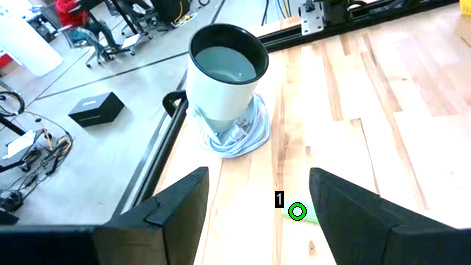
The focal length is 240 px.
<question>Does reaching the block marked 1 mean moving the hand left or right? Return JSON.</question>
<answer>{"value": "right"}</answer>
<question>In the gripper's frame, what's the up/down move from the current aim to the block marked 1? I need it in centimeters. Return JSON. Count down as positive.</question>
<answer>{"down_cm": 14.3}</answer>
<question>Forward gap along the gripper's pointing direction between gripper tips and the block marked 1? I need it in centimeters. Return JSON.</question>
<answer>{"value_cm": 15.9}</answer>
